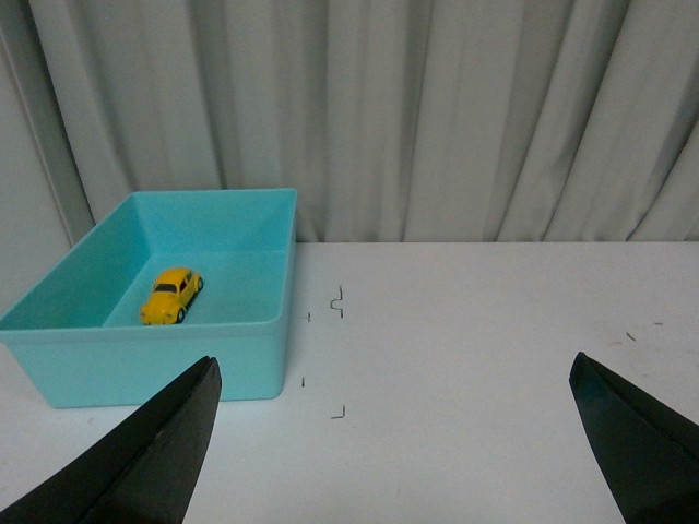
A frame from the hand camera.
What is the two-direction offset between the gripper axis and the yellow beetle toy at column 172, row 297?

Left 20.7 cm, down 20.3 cm.

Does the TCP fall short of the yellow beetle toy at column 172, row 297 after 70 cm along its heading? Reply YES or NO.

NO.

